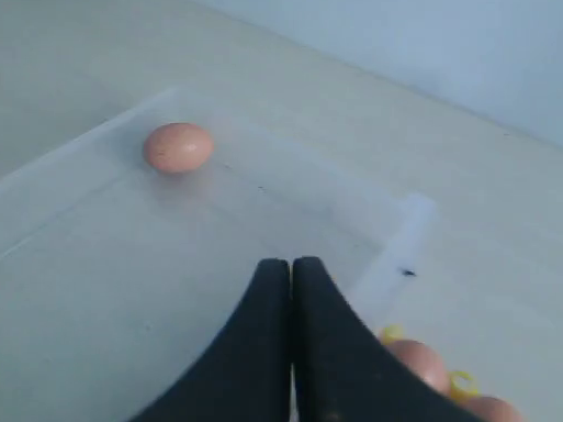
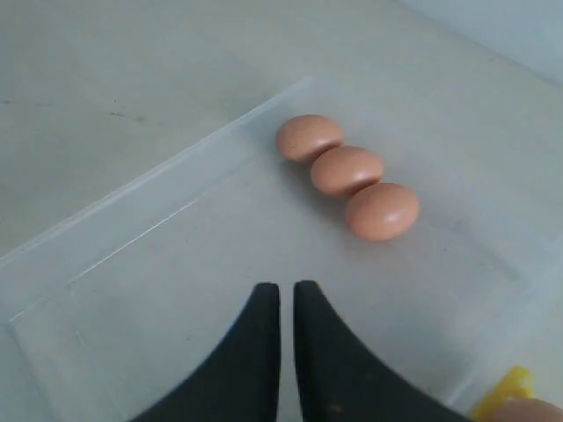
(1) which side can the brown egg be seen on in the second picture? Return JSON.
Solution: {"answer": "right"}
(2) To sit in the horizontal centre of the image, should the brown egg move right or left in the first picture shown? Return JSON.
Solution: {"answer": "right"}
